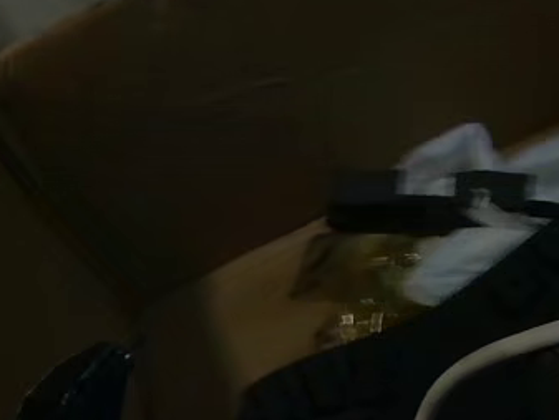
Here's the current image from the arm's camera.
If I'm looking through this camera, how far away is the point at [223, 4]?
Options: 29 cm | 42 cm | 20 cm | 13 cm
29 cm
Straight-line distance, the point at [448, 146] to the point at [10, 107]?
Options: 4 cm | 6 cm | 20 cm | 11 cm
20 cm
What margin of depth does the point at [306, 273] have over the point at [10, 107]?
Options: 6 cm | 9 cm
6 cm
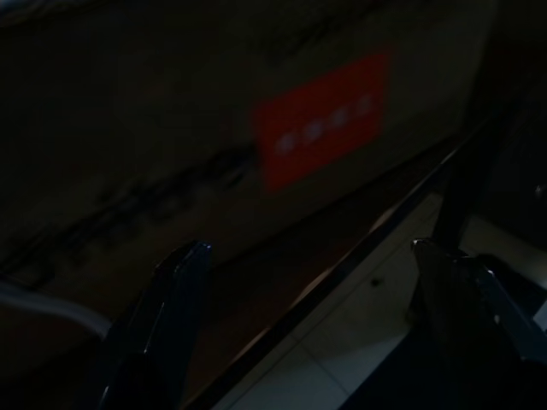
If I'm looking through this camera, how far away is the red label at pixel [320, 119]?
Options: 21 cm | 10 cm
21 cm
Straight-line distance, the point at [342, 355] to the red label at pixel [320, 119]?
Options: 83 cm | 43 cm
83 cm
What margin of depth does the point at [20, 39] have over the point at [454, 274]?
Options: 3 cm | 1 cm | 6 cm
3 cm
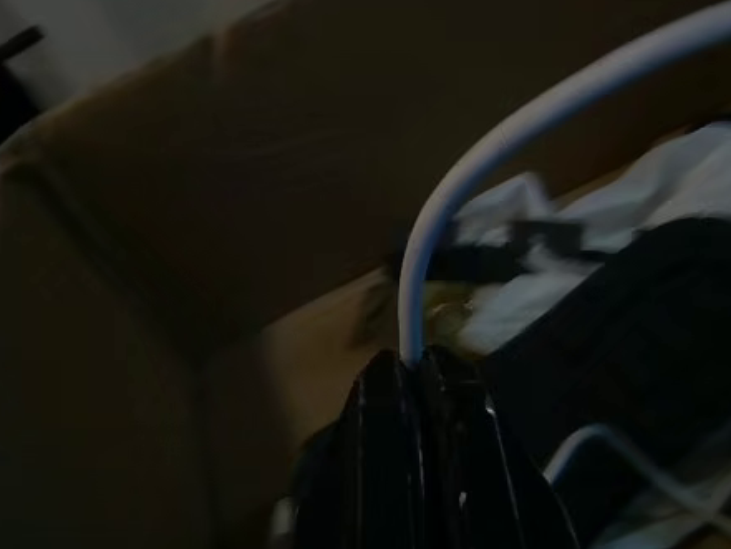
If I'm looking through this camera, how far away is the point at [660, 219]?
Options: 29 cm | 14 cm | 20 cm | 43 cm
29 cm
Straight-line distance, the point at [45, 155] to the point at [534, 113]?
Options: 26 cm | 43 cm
26 cm
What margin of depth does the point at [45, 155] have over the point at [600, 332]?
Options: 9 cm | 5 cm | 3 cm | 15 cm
5 cm
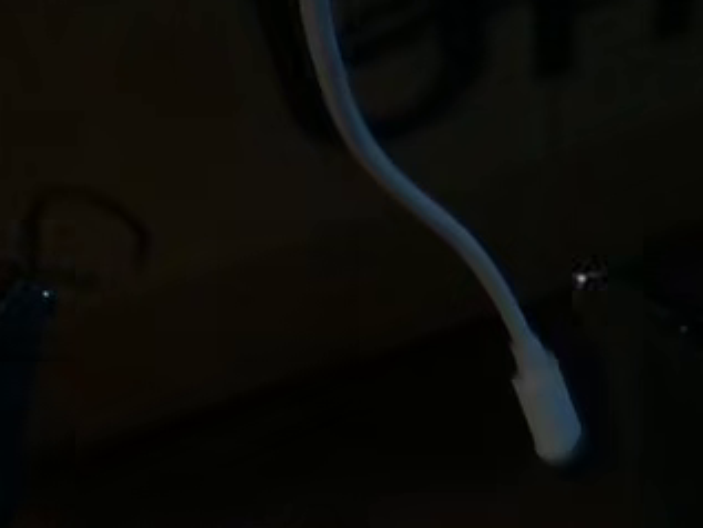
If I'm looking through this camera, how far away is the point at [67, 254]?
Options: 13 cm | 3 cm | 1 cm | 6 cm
13 cm
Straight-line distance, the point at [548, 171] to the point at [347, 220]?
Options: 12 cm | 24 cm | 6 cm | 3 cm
3 cm
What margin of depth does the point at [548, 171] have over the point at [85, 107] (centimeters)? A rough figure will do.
4 cm.
